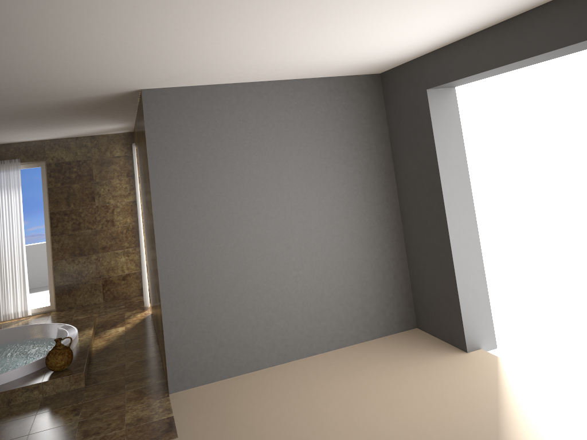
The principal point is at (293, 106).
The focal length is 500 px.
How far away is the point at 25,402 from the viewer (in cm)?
417

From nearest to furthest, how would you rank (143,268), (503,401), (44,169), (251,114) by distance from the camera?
1. (503,401)
2. (251,114)
3. (143,268)
4. (44,169)

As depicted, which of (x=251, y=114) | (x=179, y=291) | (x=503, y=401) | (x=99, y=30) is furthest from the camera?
(x=251, y=114)

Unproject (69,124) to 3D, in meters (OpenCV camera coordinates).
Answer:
(-2.69, 0.22, 5.96)

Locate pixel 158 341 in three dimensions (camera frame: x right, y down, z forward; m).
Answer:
(-1.40, 2.45, 5.14)

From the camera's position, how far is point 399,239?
4.83 meters

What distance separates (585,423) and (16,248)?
7.04 meters

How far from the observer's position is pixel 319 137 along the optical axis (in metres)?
4.72

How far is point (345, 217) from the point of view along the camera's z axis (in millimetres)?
4690

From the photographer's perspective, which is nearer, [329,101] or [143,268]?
[329,101]

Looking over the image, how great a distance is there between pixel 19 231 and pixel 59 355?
330 cm

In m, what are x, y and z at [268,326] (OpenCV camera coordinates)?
(-0.22, 1.92, 4.31)

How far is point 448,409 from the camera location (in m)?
3.24

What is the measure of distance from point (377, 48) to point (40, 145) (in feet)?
19.0

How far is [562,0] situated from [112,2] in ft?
8.27

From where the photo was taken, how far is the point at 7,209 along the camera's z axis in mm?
7129

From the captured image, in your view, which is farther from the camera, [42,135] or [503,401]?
[42,135]

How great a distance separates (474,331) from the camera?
411 centimetres

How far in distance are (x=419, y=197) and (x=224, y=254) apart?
5.98 ft

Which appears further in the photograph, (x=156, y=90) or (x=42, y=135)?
(x=42, y=135)

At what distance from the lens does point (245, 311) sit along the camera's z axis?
4268mm

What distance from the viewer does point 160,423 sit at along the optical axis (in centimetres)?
353

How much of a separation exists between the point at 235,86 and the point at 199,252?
149 centimetres
